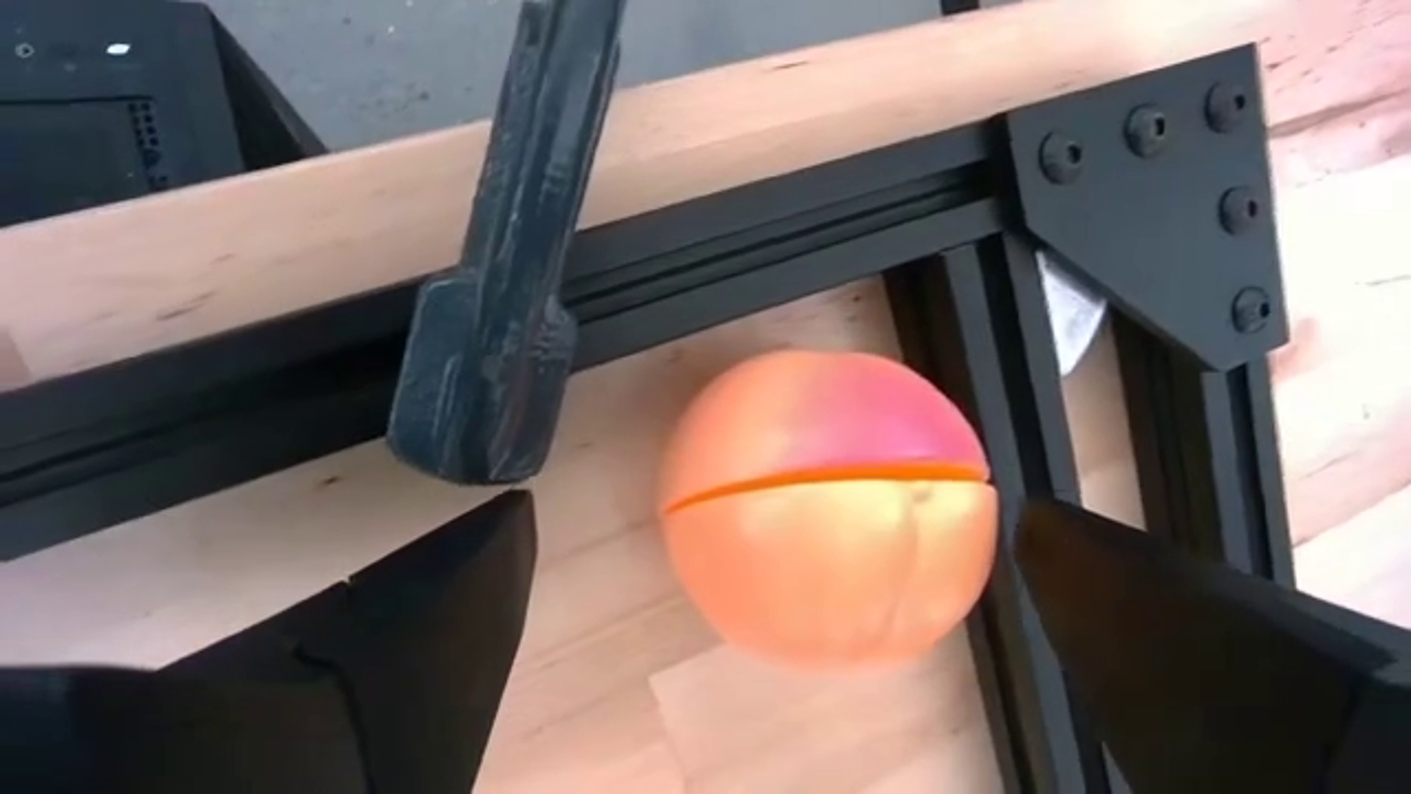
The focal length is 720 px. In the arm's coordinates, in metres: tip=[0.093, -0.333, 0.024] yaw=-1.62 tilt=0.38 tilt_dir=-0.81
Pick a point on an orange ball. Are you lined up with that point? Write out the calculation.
Orange ball: at (830, 508)
Where the gripper would land: (768, 525)
Offset right in the image ≈ 0.004 m
Offset up in the image ≈ 0.005 m
Image right, in the arm's axes = (cos(yaw), sin(yaw)) = (cos(-1.62), sin(-1.62)) = (-0.049, -0.999)
Image up, in the arm's axes = (-sin(yaw), cos(yaw)) = (0.999, -0.049)
Move = offset right × image right + offset up × image up = 0.004 × (-0.049, -0.999) + 0.005 × (0.999, -0.049) = (0.005, -0.004) m
New position = tip + move = (0.093, -0.333) + (0.005, -0.004) = (0.098, -0.337) m
Length of the move = √(0.005² + (-0.004)²) = 0.006 m
Lined up (within 0.02 m)? 0.006 < 0.02, so yes
